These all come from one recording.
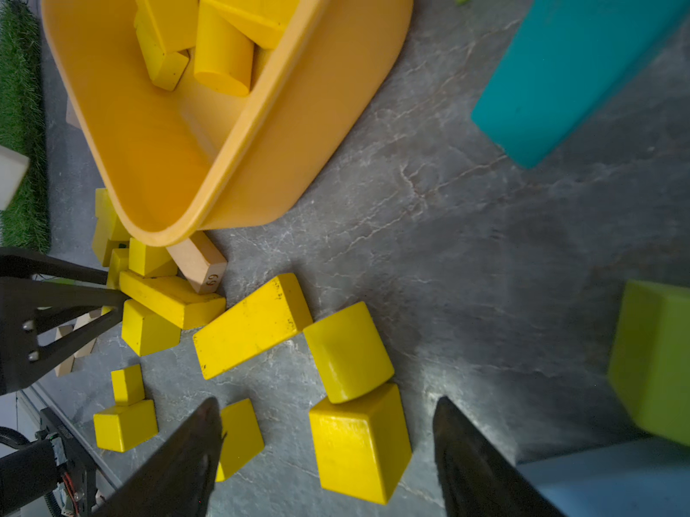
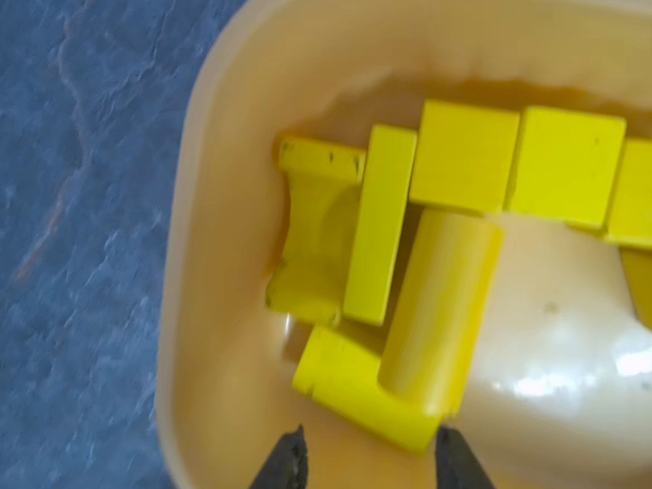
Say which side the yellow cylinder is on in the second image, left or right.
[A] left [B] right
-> B
